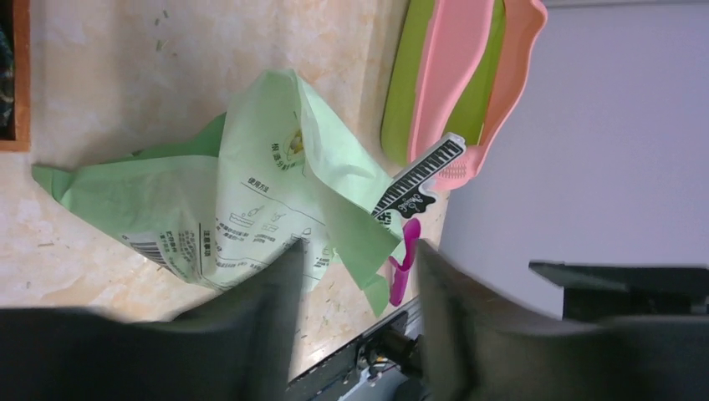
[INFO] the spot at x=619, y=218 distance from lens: 77.2 centimetres.
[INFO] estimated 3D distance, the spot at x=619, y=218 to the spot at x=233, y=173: 84.6 centimetres.
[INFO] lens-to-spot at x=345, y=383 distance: 70.4 centimetres.
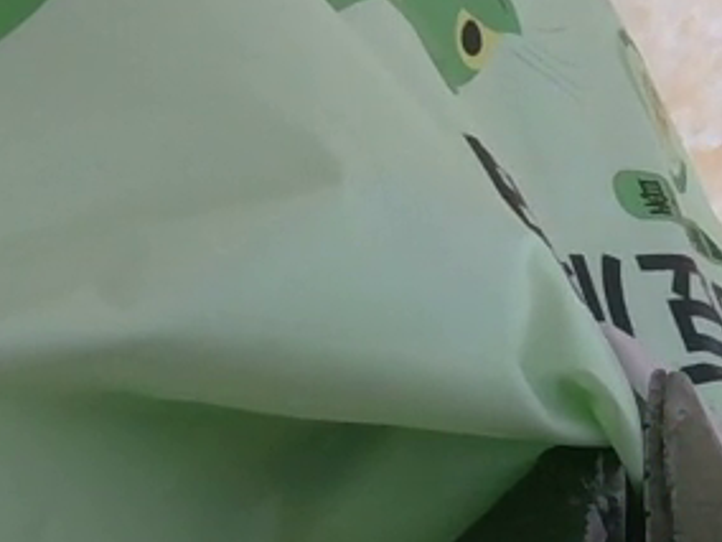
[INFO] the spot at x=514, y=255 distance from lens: 11.2 centimetres.
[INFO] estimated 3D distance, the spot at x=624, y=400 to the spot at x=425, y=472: 2.1 centimetres.
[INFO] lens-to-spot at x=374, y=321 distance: 10.6 centimetres.
